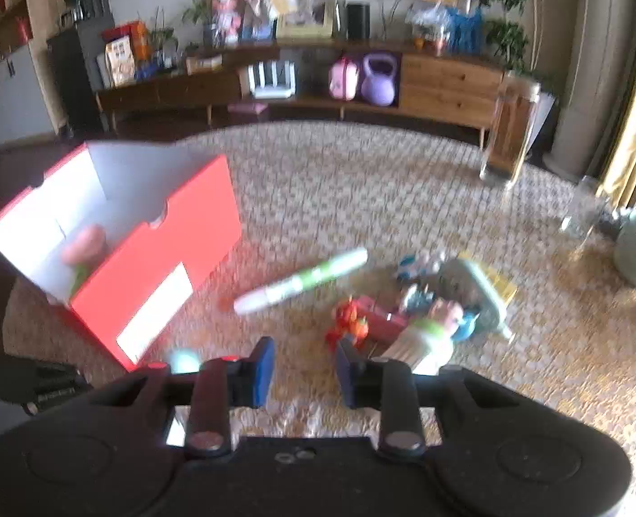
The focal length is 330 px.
What's the distance from my viewpoint to the point at (43,223)? Give it in m.
0.356 meters.
distance camera the ball at (185,359)
Give it in m.
0.272 meters.
How far off is the red box at (156,274) from whoever took this picture? Give it in m.
0.266 meters.
Please tell me the depth of the point at (123,105) as seen from the camera. Give it in m.
1.826 meters.
I'd like the distance from the camera to the point at (500,418). Give it in m.
0.059 meters.
Quick one: depth of the point at (201,197)? Give it in m.
0.297 meters.
Looking at this photo, what's the depth of the point at (503,227)? Give it in m.
0.403 meters.
